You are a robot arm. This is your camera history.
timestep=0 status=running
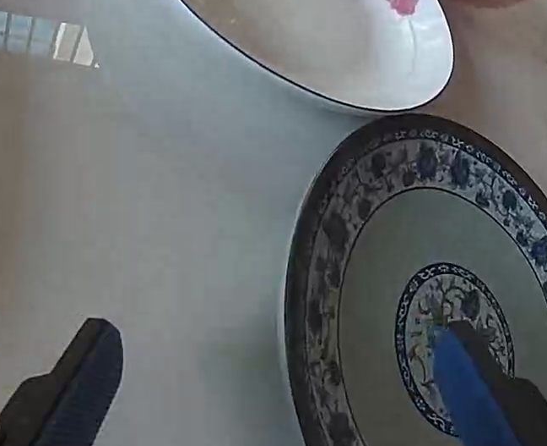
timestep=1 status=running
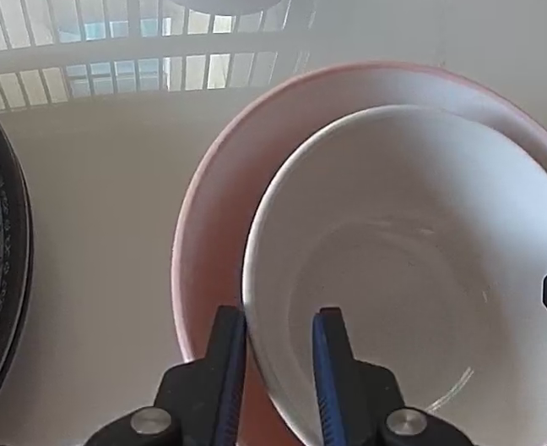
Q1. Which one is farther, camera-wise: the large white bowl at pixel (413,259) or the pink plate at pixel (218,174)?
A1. large white bowl

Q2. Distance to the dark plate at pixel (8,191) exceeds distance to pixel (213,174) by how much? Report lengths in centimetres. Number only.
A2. 3.4

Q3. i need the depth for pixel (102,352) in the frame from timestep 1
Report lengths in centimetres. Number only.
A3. 19.1

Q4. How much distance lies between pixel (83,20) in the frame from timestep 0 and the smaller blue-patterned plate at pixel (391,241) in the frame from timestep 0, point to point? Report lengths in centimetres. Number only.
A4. 14.0

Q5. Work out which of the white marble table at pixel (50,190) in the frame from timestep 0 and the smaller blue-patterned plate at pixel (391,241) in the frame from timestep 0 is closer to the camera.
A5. white marble table

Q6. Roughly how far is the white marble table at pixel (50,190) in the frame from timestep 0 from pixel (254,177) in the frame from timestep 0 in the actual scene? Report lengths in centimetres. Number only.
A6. 7.0

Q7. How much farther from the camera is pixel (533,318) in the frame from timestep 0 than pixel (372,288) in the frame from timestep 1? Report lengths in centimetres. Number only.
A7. 5.8

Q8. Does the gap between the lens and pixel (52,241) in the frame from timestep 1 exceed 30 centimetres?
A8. No.

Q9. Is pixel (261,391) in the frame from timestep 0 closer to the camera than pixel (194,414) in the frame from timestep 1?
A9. No.

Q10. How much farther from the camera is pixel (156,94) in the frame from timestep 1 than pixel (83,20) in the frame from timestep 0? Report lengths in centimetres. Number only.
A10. 8.0

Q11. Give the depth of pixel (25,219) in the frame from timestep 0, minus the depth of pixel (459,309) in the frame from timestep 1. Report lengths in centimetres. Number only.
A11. -3.9

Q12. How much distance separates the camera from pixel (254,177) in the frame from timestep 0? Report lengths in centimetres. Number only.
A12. 17.8

